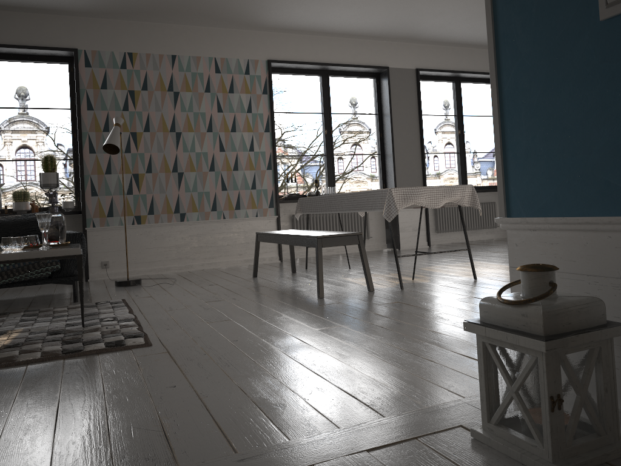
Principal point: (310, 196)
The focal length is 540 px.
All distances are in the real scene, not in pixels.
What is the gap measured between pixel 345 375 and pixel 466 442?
70cm

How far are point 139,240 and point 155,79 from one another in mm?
1928

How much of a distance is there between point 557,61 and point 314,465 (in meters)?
1.34

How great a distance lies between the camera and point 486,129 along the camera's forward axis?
157 ft

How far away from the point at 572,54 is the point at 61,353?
2582 mm

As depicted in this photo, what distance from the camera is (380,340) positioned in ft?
8.60

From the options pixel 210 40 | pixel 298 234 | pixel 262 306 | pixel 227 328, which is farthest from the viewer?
pixel 210 40

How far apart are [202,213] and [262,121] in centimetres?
141

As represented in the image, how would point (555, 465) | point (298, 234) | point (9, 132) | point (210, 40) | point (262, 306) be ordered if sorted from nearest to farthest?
point (555, 465), point (262, 306), point (298, 234), point (210, 40), point (9, 132)

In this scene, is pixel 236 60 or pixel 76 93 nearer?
pixel 76 93

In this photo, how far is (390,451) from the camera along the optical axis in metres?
1.45

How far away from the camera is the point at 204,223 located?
6.55 m

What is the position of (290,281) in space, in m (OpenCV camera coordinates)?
(-0.18, 0.79, 4.95)

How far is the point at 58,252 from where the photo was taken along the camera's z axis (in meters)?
3.26

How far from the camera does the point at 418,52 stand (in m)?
7.93

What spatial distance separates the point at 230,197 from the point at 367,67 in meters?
2.69

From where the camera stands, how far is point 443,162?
45864mm

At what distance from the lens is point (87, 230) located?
603 centimetres

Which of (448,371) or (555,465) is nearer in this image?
(555,465)

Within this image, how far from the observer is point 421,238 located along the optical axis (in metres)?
7.80

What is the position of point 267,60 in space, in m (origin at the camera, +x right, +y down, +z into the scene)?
(-0.56, -1.76, 6.99)

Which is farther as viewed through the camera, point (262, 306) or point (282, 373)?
point (262, 306)

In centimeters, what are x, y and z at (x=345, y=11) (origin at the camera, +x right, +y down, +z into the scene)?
(42, -222, 645)
